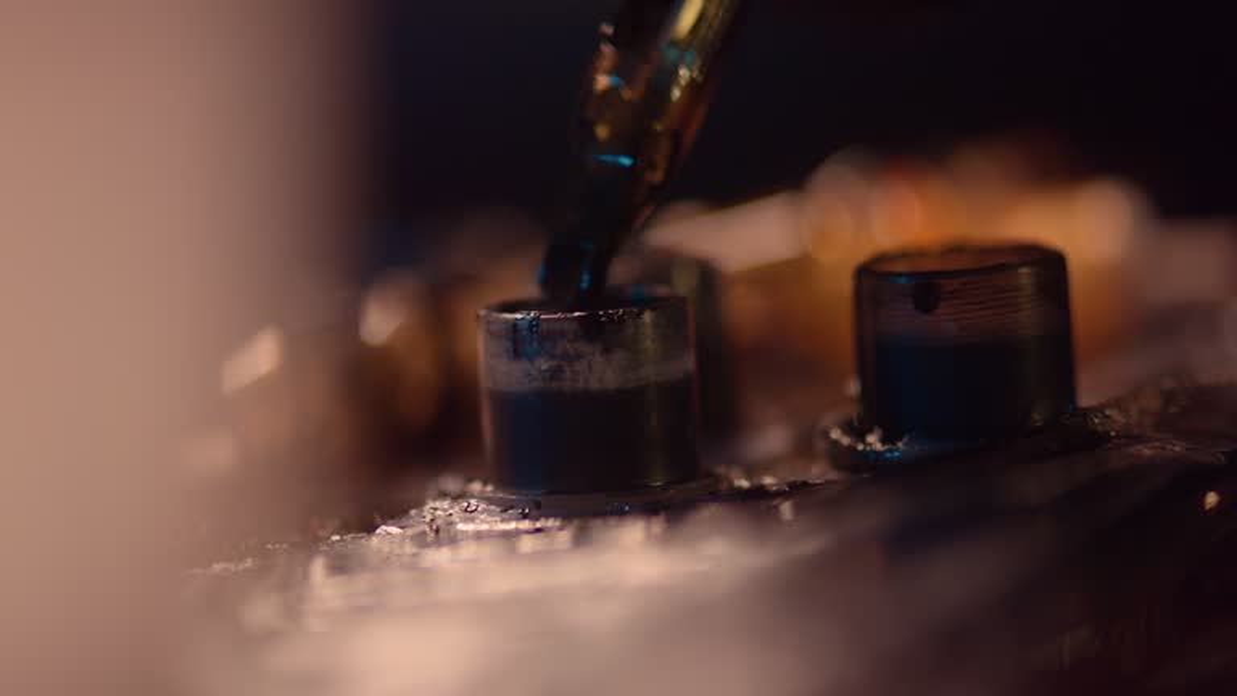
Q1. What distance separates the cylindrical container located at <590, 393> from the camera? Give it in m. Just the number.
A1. 0.105

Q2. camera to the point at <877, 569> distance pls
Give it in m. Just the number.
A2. 0.091

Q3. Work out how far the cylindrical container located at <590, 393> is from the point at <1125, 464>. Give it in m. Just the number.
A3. 0.029

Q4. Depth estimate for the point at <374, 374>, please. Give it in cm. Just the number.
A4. 13.9

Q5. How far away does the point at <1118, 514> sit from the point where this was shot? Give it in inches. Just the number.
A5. 3.7

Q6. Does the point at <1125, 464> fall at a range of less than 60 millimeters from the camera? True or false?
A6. False

